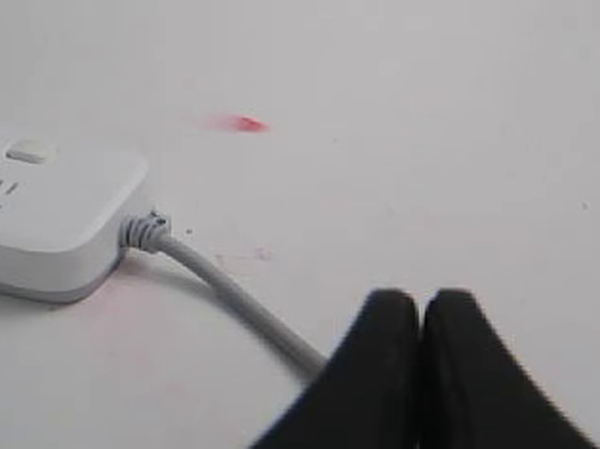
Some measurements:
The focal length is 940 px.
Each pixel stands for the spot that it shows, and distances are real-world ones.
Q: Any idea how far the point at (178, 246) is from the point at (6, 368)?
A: Just about 0.078 meters.
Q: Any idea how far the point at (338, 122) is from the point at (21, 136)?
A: Just about 0.152 meters.
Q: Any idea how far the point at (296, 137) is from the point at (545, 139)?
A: Just about 0.129 meters.
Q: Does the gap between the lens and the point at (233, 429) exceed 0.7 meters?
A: no
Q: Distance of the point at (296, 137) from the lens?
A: The depth is 0.472 meters.
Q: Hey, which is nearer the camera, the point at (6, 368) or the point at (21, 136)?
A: The point at (6, 368) is closer to the camera.
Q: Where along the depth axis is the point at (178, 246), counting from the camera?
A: It's about 0.396 meters away.
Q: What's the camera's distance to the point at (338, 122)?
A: Roughly 0.483 meters from the viewpoint.
